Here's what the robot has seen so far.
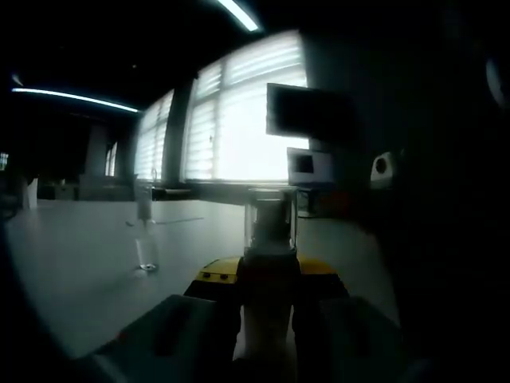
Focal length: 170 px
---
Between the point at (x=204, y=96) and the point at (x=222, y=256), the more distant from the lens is the point at (x=204, y=96).
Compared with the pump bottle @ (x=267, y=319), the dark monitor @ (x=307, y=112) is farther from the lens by 89.4 centimetres.
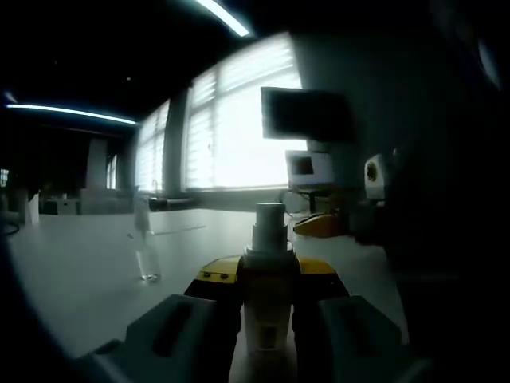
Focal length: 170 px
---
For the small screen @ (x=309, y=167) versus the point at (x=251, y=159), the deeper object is the point at (x=251, y=159).
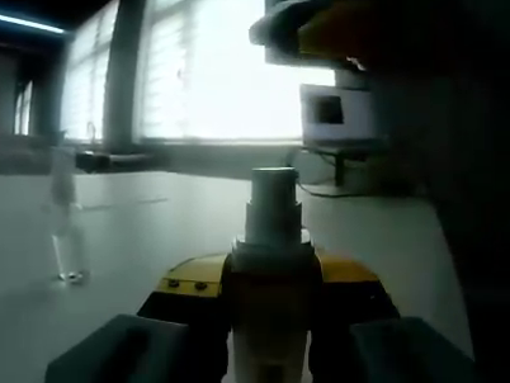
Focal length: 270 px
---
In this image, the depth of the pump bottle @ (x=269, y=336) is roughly 9.4 centimetres.
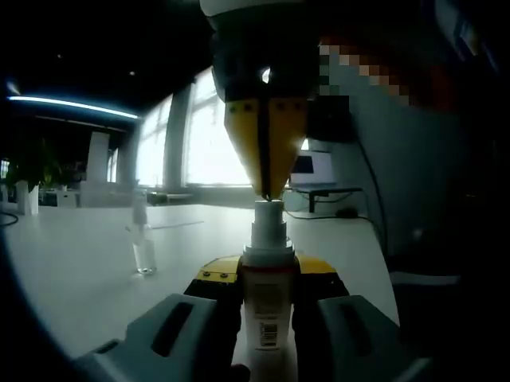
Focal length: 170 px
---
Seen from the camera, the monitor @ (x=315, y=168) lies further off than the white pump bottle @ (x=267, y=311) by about 90.1 centimetres.
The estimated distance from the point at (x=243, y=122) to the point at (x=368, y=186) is 122.4 centimetres.
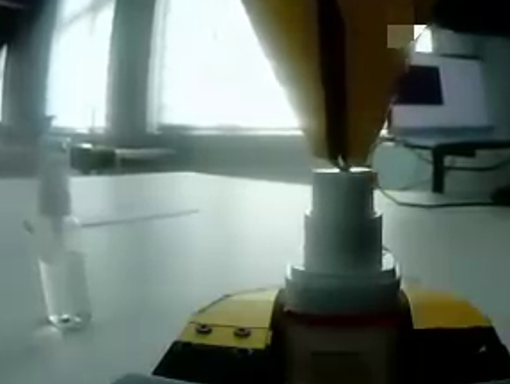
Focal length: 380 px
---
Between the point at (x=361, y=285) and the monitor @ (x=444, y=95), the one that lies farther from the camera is the monitor @ (x=444, y=95).
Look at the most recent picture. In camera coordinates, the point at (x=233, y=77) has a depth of 200.9 centimetres.
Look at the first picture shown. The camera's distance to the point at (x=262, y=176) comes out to 155.5 centimetres.
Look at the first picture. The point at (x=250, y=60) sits 167.8 centimetres from the camera.
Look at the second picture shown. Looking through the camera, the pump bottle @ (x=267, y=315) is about 8.3 centimetres away.
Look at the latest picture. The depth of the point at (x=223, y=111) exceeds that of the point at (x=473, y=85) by 121.9 centimetres.
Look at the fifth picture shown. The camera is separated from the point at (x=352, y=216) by 8.3 centimetres.
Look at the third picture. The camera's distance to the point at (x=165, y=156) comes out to 202.4 centimetres.
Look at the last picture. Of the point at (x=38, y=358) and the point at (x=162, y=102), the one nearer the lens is the point at (x=38, y=358).
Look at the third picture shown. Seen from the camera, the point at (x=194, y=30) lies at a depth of 173.7 centimetres.
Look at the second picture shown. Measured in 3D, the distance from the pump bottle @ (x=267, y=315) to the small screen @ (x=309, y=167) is 96.9 centimetres.
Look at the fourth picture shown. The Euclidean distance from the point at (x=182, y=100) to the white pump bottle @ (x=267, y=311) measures 313.0 centimetres.
